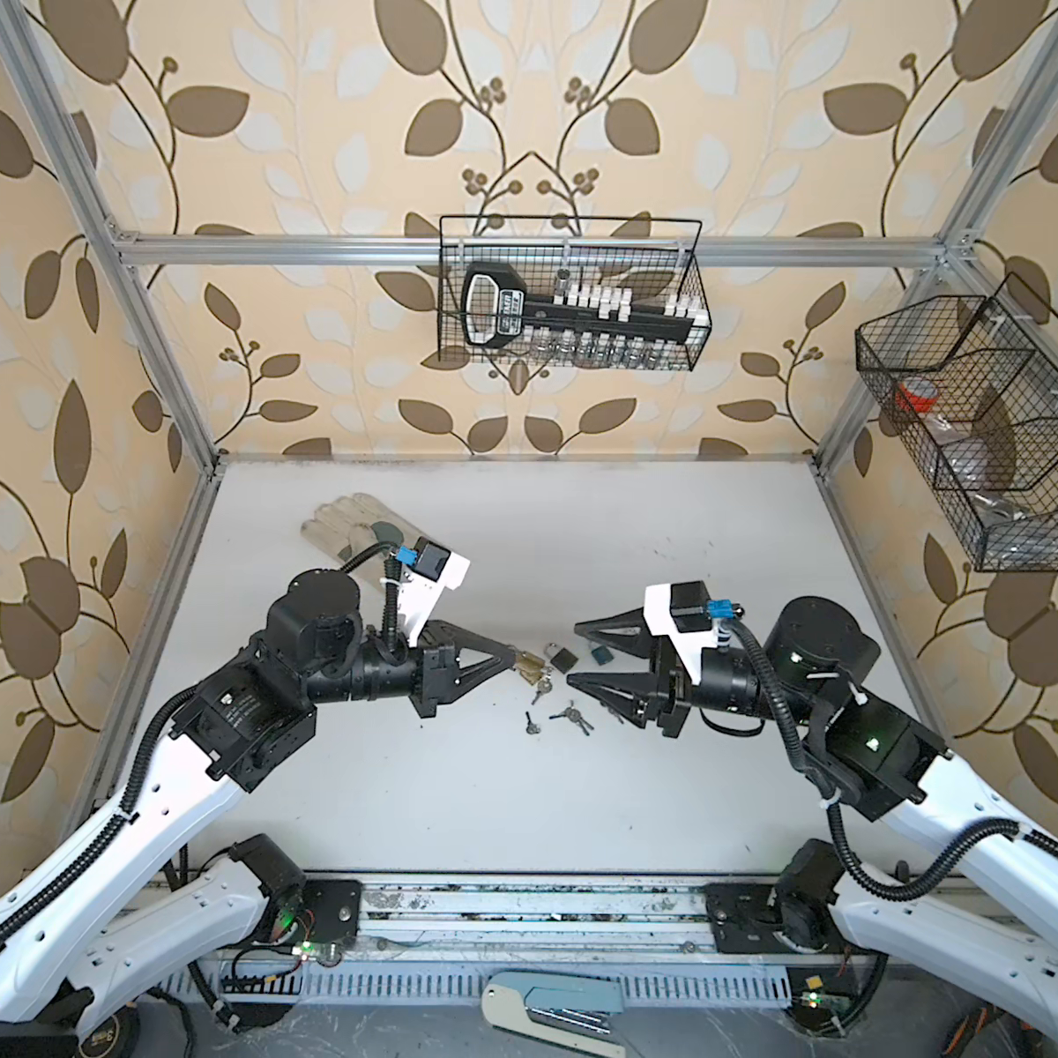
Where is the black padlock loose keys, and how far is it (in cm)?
(573, 713), 90.7 cm
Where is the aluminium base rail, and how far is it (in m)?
(405, 919), 0.763 m
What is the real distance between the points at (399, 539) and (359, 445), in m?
0.250
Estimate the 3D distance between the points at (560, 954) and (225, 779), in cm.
48.8
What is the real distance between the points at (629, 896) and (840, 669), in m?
0.459
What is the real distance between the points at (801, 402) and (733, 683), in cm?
81.3
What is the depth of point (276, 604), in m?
0.490
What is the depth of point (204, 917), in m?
0.577
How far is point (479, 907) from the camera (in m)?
0.760
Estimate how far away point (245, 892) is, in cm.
62.2
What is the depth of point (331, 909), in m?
0.751
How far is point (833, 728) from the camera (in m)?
0.522
